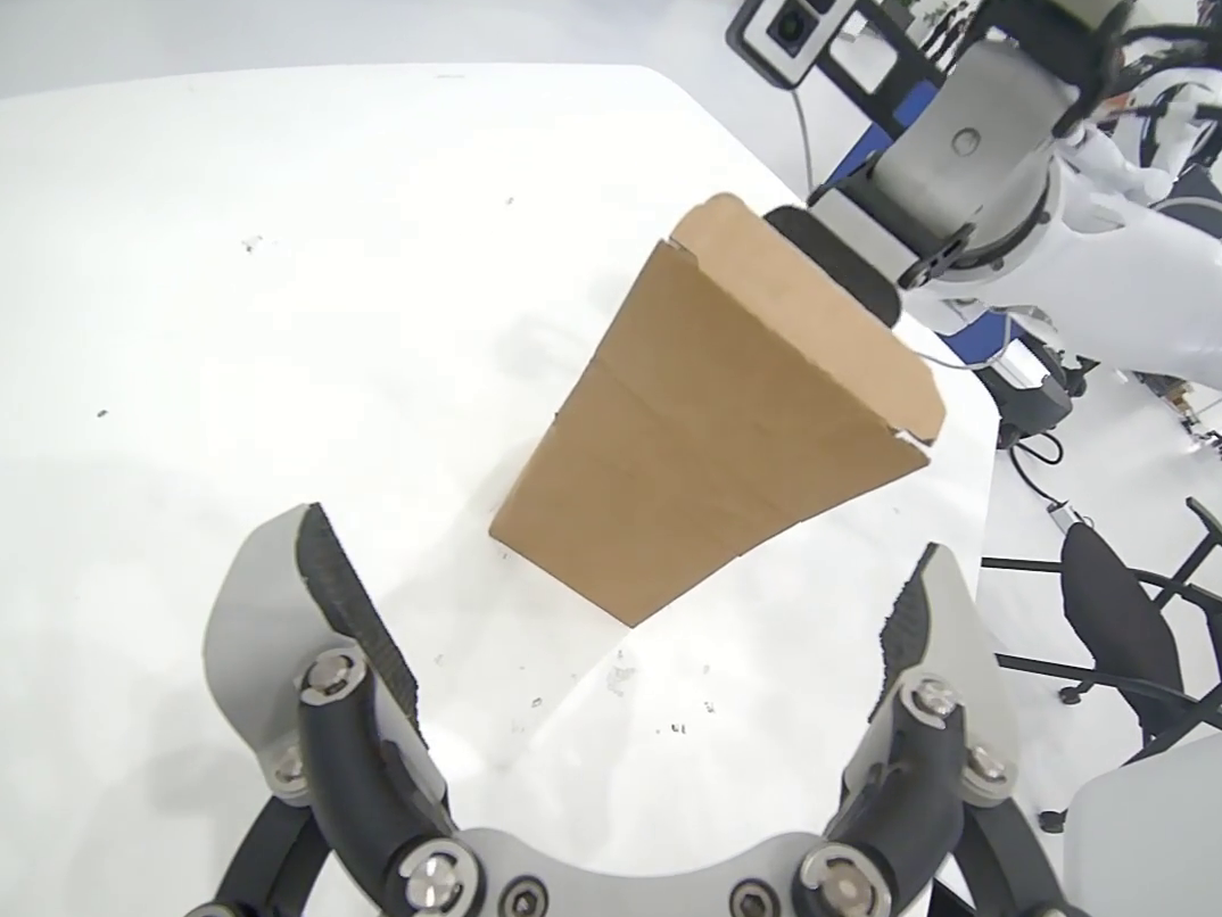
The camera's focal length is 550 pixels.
Give your best guess for how wide the carton is. Roughly is fine.
8 centimetres
Please report the distance between the lens and the carton. Roughly is fine.
15 centimetres
